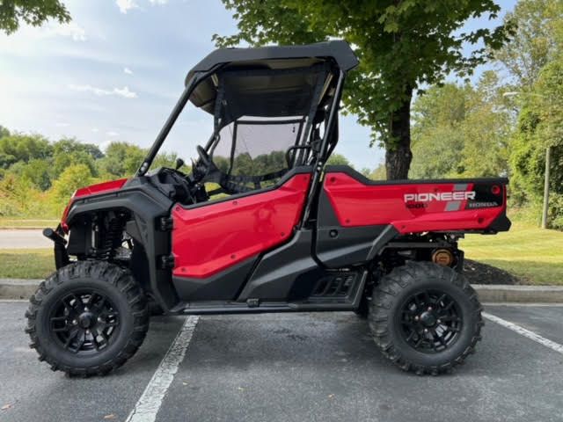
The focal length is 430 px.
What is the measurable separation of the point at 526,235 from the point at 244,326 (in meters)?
15.7

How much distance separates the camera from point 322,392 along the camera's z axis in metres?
2.97

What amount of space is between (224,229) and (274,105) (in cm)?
120

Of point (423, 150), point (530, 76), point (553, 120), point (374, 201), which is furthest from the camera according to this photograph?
point (423, 150)

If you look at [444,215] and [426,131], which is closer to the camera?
[444,215]

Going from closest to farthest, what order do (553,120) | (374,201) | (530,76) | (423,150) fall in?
(374,201), (553,120), (530,76), (423,150)

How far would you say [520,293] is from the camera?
570cm

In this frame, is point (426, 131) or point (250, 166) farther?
point (426, 131)

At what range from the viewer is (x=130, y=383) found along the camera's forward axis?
3.09 meters

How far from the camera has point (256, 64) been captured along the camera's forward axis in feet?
11.0

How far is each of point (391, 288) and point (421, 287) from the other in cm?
23

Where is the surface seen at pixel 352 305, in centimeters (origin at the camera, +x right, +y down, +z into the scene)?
(56, 75, 340)

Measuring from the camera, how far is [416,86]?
675 cm

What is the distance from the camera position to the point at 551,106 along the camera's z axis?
61.0 ft

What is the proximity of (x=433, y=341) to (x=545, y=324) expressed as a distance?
2103mm

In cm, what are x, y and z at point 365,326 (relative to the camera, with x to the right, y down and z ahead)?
(87, 119, 443)

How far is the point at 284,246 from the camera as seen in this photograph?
330 cm

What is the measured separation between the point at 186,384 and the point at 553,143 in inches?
797

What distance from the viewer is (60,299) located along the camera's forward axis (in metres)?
3.21

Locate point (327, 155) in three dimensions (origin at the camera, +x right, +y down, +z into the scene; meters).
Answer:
(0.39, -0.47, 3.58)

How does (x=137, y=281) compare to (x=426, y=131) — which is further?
(x=426, y=131)

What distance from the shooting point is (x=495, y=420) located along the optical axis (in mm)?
2635

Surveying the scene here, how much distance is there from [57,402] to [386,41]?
6.23 meters
